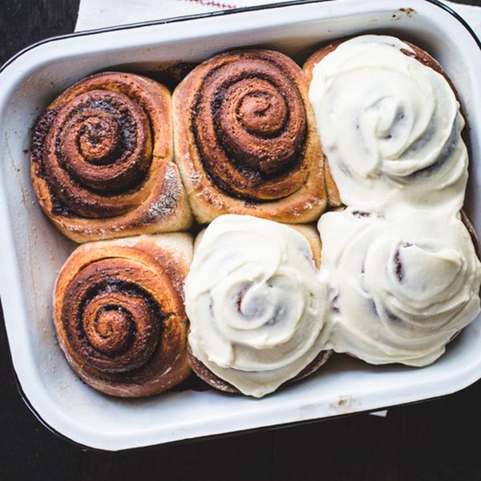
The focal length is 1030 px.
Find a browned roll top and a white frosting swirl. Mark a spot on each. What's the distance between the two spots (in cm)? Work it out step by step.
Browned roll top: at (108, 159), depth: about 58.6 cm
White frosting swirl: at (254, 303), depth: about 57.5 cm
Gap in the image plane: about 11.6 cm
Depth gap = 58.6 - 57.5 = 1.1 cm
Distance = sqrt(gap in the image plane^2 + depth gap^2) = sqrt(11.6^2 + 1.1^2) = 11.7 cm
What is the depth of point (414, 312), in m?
0.581
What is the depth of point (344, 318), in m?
0.591
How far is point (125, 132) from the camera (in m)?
0.593
